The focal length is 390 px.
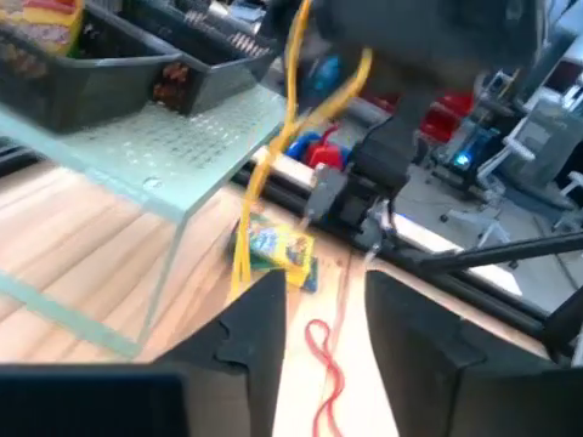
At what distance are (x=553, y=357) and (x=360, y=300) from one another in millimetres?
330

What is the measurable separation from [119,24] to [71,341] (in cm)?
24.6

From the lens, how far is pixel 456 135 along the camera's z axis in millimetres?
3560

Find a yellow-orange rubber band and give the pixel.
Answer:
(292, 109)

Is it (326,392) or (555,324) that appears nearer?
(326,392)

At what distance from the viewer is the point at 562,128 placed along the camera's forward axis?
299.6cm

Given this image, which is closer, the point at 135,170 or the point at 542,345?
the point at 135,170

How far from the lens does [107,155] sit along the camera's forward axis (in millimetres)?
249

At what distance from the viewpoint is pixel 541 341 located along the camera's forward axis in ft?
1.952

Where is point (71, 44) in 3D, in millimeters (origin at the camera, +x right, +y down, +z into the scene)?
(-165, -130, 293)

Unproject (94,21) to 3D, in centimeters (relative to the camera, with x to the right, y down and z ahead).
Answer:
(-15.1, -15.1, 30.0)

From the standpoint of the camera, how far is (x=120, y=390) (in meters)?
0.035

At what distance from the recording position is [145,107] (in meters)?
0.323

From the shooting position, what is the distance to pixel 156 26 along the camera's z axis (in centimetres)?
40.4

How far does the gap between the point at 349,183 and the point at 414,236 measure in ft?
0.636

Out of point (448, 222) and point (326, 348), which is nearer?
point (326, 348)

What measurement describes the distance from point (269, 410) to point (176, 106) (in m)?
0.302

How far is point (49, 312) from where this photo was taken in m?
0.312
